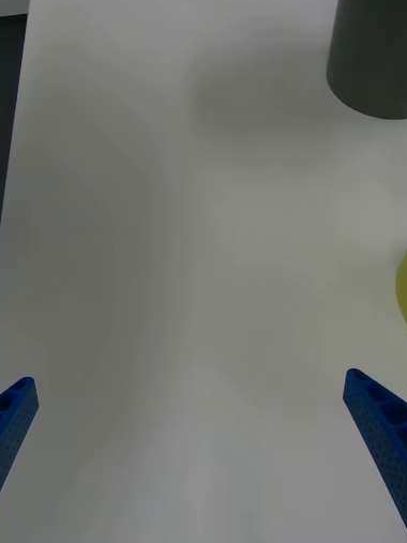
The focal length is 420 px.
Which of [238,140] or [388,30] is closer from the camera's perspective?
[388,30]

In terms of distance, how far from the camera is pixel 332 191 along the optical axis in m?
0.482

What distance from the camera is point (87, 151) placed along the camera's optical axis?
48.9 cm

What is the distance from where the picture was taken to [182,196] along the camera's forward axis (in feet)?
1.540

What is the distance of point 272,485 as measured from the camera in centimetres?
34.9

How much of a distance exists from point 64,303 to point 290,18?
20.44 inches

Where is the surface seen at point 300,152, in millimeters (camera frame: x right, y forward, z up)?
(116, 503, 142)

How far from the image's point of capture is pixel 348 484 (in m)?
0.354

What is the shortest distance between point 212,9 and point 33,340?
0.534m

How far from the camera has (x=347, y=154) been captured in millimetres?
505

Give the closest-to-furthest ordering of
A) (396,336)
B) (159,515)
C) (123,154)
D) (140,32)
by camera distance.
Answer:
1. (159,515)
2. (396,336)
3. (123,154)
4. (140,32)

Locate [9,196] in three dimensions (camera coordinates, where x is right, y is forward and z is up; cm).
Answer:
(-21.4, 45.6, 8.3)

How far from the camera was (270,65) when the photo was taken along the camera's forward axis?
56.5 centimetres

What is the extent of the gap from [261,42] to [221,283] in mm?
375

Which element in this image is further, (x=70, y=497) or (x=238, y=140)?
(x=238, y=140)

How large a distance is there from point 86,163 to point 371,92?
35.0 cm

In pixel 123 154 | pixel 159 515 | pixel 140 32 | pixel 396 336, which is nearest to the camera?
pixel 159 515

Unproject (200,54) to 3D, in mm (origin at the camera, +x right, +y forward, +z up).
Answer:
(-4, 569, 299)

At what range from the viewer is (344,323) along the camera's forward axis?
415mm

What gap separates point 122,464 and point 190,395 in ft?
0.259

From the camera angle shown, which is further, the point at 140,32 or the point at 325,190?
the point at 140,32

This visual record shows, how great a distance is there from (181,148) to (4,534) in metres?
0.413

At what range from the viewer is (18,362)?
37.8 cm
